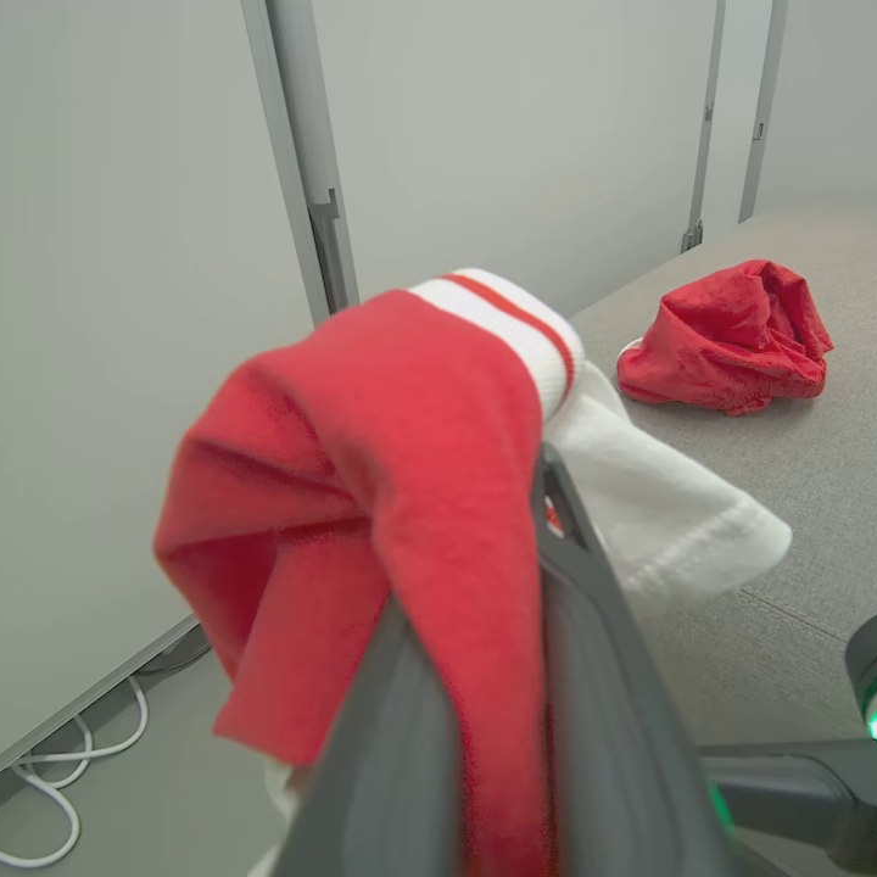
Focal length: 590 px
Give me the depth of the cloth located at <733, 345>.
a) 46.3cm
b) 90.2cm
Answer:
a) 46.3cm
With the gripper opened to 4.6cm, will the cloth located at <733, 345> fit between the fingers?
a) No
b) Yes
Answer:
a) No
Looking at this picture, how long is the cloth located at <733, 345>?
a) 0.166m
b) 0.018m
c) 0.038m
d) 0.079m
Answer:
a) 0.166m
